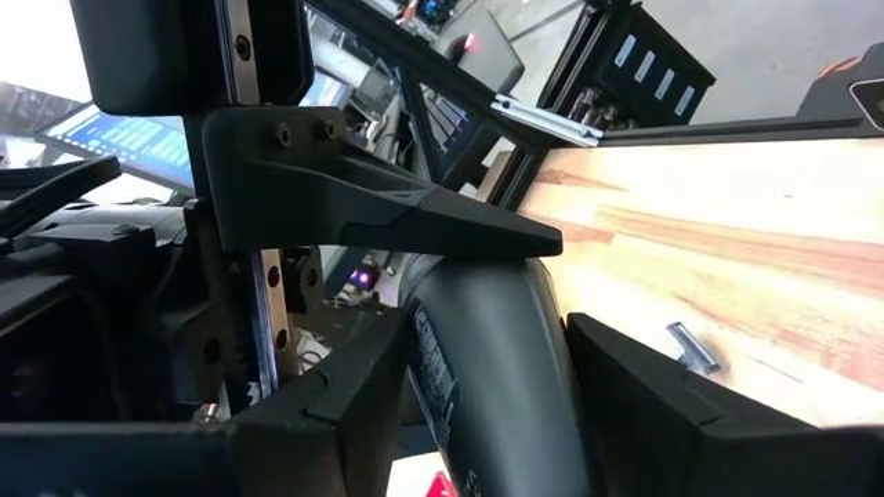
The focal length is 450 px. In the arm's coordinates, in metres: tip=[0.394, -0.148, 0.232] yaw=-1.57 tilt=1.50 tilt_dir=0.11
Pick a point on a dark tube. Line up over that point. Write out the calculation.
Dark tube: at (484, 373)
Spot straight below the gripper: (486, 331)
Error right in the picture ≈ 0.007 m
Error up in the picture ≈ -0.027 m
Picture right, in the arm's axes = (cos(yaw), sin(yaw)) = (cos(-1.57), sin(-1.57)) = (0.001, -1.000)
Picture up, in the arm's axes = (-sin(yaw), cos(yaw)) = (1.000, 0.001)
Move = error right × picture right + error up × picture up = 0.007 × (0.001, -1.000) + (-0.027) × (1.000, 0.001) = (-0.027, -0.007) m
Target = tip + move = (0.394, -0.148) + (-0.027, -0.007) = (0.367, -0.155) m
Distance to move = √((-0.027)² + (-0.007)²) = 0.028 m
Lined up before the move (within 0.02 m)? 0.028 ≥ 0.02, so no
